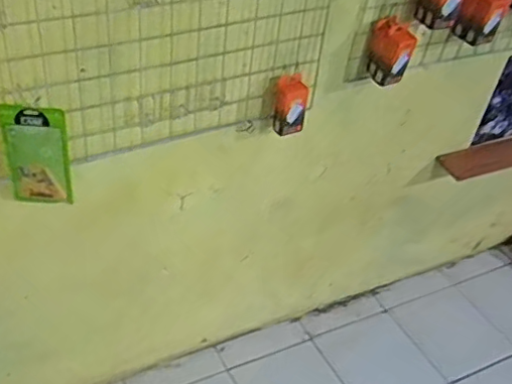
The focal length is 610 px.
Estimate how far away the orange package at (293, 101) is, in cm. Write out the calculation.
Endpoints: (292, 73), (290, 134)
Physical size ~ 12.9 cm
Size in pixels = sqrt((292 - 290)**2 + (134 - 73)**2) = 61 px
Depth = focal length * physical size / size in pixels = 610 * 12.9 / 61 = 129.0 cm
